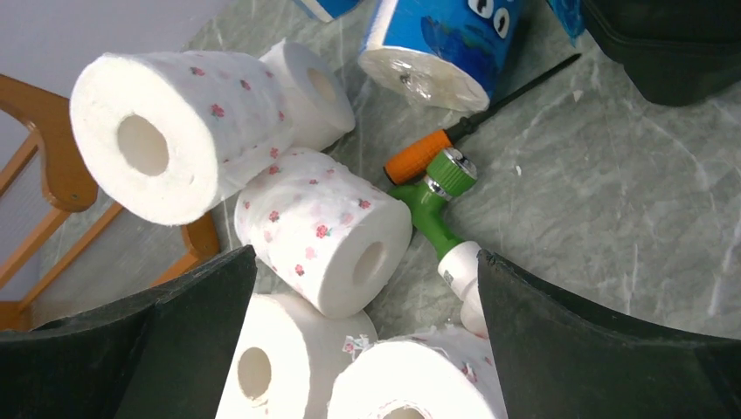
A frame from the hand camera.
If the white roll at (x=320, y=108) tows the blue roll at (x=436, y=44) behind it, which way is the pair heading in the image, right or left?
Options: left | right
left
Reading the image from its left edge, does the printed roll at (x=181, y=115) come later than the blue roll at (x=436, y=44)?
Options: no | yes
no
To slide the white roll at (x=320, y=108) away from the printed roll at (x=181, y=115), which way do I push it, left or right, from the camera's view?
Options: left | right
right
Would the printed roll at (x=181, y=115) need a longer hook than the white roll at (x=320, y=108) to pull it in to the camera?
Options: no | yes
no
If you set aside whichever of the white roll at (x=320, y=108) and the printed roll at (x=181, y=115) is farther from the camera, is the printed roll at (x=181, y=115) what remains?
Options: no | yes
yes
